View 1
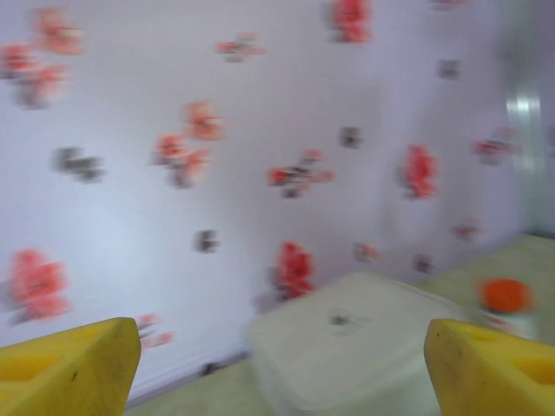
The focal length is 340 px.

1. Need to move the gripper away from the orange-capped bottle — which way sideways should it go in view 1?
left
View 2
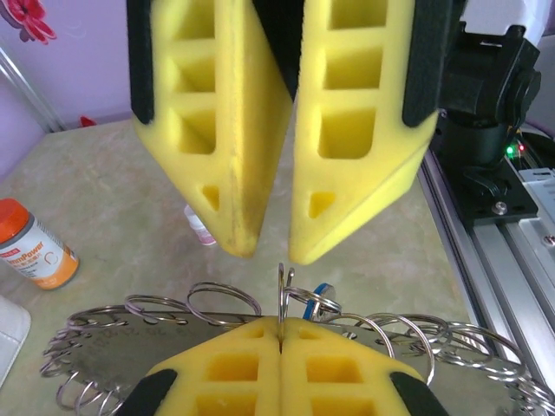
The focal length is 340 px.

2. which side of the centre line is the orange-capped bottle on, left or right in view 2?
left
